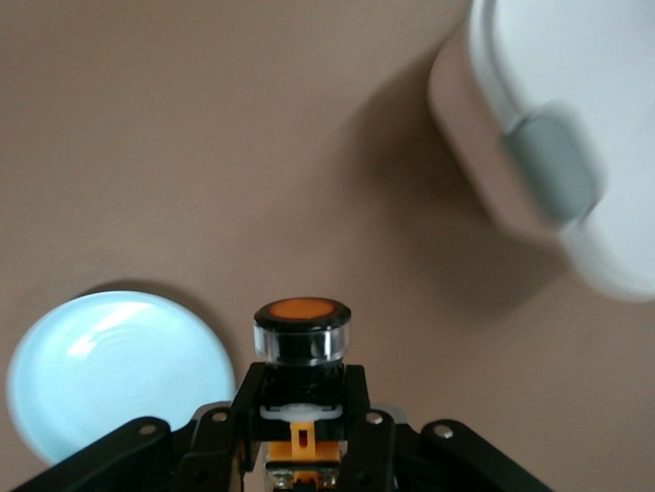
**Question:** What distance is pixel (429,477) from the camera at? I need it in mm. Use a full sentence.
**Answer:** In camera coordinates, pixel (429,477) has a depth of 105mm.

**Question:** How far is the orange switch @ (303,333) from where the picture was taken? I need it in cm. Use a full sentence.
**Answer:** The camera is separated from the orange switch @ (303,333) by 12.5cm.

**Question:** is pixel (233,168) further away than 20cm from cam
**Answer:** Yes.

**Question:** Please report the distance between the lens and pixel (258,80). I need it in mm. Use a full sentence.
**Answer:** The distance between the lens and pixel (258,80) is 333mm.

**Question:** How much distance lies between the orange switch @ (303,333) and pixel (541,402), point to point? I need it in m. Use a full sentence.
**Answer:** Pixel (541,402) lies at a distance from the orange switch @ (303,333) of about 0.403m.

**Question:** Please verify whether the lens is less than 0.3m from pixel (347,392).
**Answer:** Yes.

